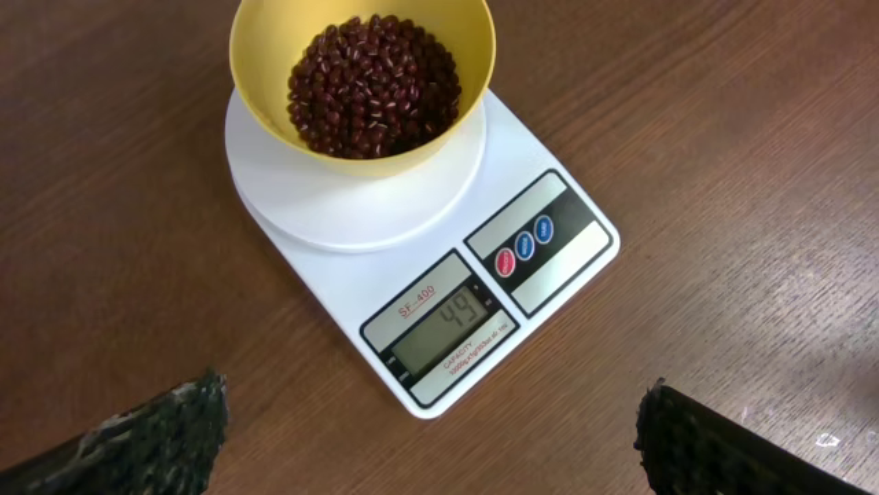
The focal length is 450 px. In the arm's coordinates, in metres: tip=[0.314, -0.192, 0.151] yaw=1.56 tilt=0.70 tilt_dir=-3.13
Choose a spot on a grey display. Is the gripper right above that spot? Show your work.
Grey display: pixel (453, 323)
Where the gripper would land: (442, 379)
Gap right in the image ≈ 0.006 m
Gap up in the image ≈ 0.029 m
Image right, in the arm's axes = (cos(yaw), sin(yaw)) = (cos(1.56), sin(1.56)) = (0.011, 1.000)
Image up, in the arm's axes = (-sin(yaw), cos(yaw)) = (-1.000, 0.011)
Move = gap right × image right + gap up × image up = 0.006 × (0.011, 1.000) + 0.029 × (-1.000, 0.011) = (-0.029, 0.006) m
New position = tip + move = (0.314, -0.192) + (-0.029, 0.006) = (0.285, -0.186) m
Length of the move = √((-0.029)² + 0.006²) = 0.030 m
Lined up (within 0.02 m)? 0.030 ≥ 0.02, so no
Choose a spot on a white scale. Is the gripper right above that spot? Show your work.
White scale: pixel (344, 206)
Where the gripper would land: (442, 379)
Gap right in the image ≈ -0.052 m
Gap up in the image ≈ 0.087 m
Image right, in the arm's axes = (cos(yaw), sin(yaw)) = (cos(1.56), sin(1.56)) = (0.011, 1.000)
Image up, in the arm's axes = (-sin(yaw), cos(yaw)) = (-1.000, 0.011)
Move = gap right × image right + gap up × image up = -0.052 × (0.011, 1.000) + 0.087 × (-1.000, 0.011) = (-0.088, -0.051) m
New position = tip + move = (0.314, -0.192) + (-0.088, -0.051) = (0.226, -0.243) m
Length of the move = √((-0.088)² + (-0.051)²) = 0.102 m
Lined up (within 0.02 m)? 0.102 ≥ 0.02, so no
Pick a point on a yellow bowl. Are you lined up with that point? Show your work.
Yellow bowl: pixel (467, 55)
Where the gripper would land: (442, 379)
Gap right in the image ≈ 0.011 m
Gap up in the image ≈ 0.161 m
Image right, in the arm's axes = (cos(yaw), sin(yaw)) = (cos(1.56), sin(1.56)) = (0.011, 1.000)
Image up, in the arm's axes = (-sin(yaw), cos(yaw)) = (-1.000, 0.011)
Move = gap right × image right + gap up × image up = 0.011 × (0.011, 1.000) + 0.161 × (-1.000, 0.011) = (-0.161, 0.013) m
New position = tip + move = (0.314, -0.192) + (-0.161, 0.013) = (0.153, -0.179) m
Length of the move = √((-0.161)² + 0.013²) = 0.162 m
Lined up (within 0.02 m)? 0.162 ≥ 0.02, so no
